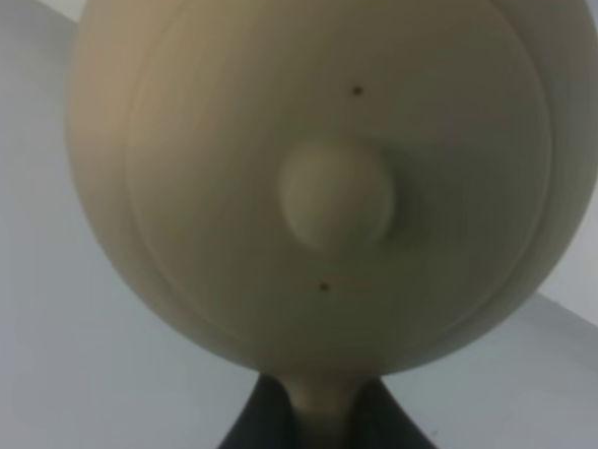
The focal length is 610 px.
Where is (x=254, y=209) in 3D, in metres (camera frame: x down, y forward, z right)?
(-0.002, 0.091, -0.007)

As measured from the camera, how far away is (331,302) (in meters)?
0.096

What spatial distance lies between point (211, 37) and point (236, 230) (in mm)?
28

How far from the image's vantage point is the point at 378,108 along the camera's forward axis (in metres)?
0.084

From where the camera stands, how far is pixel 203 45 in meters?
0.084

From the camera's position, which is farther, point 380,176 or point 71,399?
point 71,399

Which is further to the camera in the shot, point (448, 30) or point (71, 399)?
point (71, 399)

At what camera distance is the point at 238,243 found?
9.4cm

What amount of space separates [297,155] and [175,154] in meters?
0.018

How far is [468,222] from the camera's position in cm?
9.2

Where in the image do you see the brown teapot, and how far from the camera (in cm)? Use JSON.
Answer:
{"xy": [337, 178], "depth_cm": 8.6}

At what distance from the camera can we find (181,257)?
0.096 metres

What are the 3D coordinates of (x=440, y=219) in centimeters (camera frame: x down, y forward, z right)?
(-0.1, 9.2, 2.1)

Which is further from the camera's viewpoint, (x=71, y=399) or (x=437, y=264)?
(x=71, y=399)

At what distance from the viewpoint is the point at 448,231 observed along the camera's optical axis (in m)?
0.093

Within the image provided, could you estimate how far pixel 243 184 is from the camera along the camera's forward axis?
0.089 metres

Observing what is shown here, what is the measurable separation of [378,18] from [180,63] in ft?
0.089
